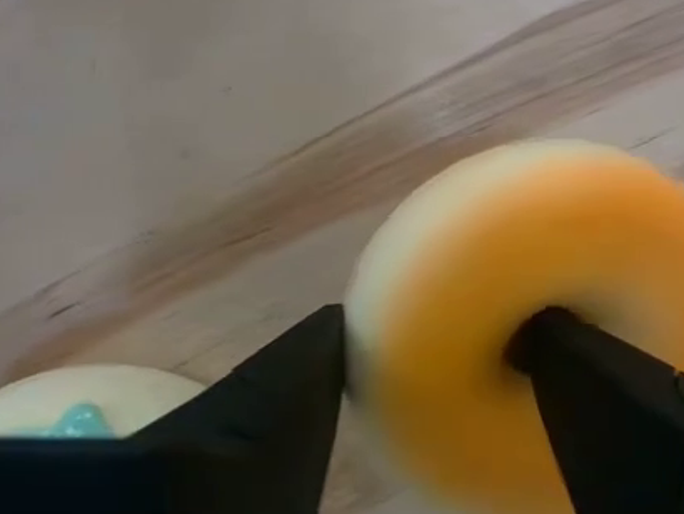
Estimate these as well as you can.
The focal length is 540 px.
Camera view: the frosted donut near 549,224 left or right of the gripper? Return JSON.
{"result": "right"}

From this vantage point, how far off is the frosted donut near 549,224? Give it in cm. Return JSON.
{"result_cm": 8.9}

